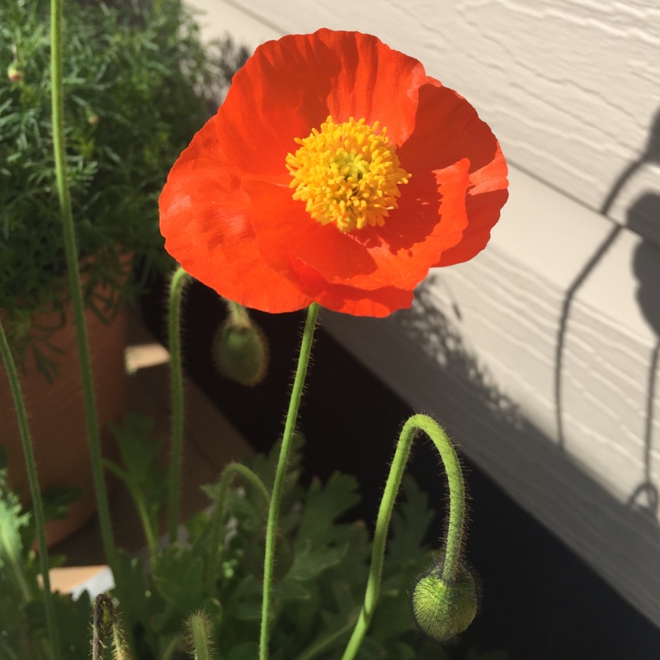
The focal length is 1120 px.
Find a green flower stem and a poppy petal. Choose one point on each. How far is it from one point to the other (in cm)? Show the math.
Green flower stem: pixel (176, 400), depth: about 33.1 cm
Poppy petal: pixel (315, 96), depth: about 24.5 cm
Difference in the image plane: about 8.4 cm
Depth difference = 33.1 - 24.5 = 8.6 cm
Total distance = sqrt(difference in the image plane^2 + depth difference^2) = sqrt(8.4^2 + 8.6^2) = 12.0 cm
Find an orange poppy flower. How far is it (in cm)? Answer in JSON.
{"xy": [333, 181], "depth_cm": 23.4}
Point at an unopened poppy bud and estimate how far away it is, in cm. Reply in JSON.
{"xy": [445, 603], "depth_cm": 24.9}
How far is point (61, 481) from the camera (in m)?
0.434
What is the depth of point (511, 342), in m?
0.360
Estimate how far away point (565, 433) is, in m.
0.356
